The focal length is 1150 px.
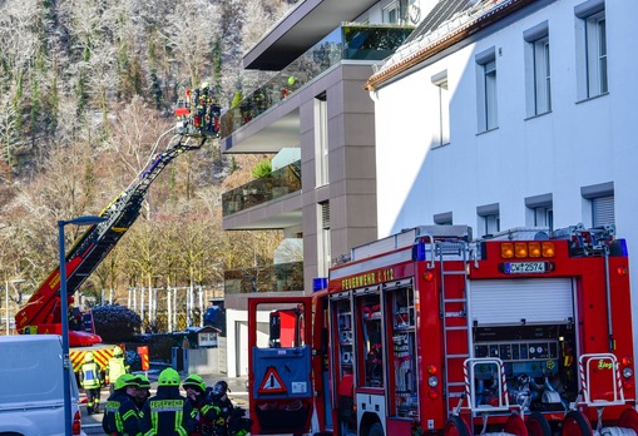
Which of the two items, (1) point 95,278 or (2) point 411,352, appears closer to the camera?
(2) point 411,352

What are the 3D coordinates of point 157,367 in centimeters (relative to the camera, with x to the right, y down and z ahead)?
(-572, 530, 4055)

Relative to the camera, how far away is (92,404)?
28234 millimetres

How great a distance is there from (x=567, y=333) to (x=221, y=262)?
46925 mm

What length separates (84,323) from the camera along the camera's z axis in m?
37.8

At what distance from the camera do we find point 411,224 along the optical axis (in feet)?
85.1

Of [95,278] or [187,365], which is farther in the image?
[95,278]

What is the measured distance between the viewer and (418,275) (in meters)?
12.0

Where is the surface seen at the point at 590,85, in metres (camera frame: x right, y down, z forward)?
(4.38, -2.13, 18.56)

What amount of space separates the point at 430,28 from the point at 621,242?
14.6 meters

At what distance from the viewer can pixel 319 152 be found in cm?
3067

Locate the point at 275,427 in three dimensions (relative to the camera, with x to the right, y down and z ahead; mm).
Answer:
(-619, 2960, 16190)

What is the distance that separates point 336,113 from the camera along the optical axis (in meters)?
28.5

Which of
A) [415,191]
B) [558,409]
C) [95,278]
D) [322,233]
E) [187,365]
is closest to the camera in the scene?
[558,409]

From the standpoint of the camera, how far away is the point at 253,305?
54.6 feet

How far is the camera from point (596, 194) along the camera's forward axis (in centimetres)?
1827

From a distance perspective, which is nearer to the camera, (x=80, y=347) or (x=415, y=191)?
(x=415, y=191)

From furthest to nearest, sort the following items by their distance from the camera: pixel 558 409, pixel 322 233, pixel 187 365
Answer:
pixel 187 365 → pixel 322 233 → pixel 558 409

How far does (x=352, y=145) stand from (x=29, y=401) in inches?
525

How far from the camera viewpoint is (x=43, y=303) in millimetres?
34958

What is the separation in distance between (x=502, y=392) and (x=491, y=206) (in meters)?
10.00

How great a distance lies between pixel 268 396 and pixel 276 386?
183 mm

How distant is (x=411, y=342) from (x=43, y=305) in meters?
24.4
